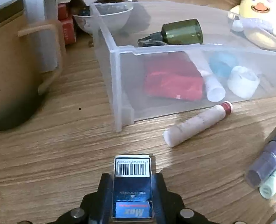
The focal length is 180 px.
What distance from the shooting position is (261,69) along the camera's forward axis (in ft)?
0.524

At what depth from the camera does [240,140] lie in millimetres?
156

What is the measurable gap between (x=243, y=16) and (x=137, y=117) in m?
0.402

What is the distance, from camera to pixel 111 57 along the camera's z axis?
0.346 ft

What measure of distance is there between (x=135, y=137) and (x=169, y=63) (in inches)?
2.71

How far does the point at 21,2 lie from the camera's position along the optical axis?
0.110 metres

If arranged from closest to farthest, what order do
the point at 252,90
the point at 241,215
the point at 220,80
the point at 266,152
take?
1. the point at 241,215
2. the point at 266,152
3. the point at 220,80
4. the point at 252,90

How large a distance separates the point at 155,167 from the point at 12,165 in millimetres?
125

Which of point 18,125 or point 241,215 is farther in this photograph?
point 18,125

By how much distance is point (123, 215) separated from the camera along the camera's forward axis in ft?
0.329

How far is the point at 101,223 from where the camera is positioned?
6.6 centimetres

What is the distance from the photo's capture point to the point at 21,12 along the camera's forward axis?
0.364ft

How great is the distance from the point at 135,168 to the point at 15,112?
4.89 inches

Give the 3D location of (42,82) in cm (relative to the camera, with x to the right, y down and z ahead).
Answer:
(-9.9, -3.4, 16.9)

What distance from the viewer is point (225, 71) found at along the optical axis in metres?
0.146

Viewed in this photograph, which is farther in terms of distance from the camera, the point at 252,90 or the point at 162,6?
the point at 162,6

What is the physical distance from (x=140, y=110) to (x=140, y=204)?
0.077 meters

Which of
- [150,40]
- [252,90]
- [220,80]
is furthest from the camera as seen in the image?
[150,40]

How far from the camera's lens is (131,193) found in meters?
0.110

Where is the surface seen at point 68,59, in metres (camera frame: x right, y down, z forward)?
(-0.102, -0.079, 0.246)

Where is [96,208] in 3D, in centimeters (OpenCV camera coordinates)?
(-2.0, 4.5, 7.5)

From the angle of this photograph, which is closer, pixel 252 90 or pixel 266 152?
pixel 266 152

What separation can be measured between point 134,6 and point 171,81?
0.155 m
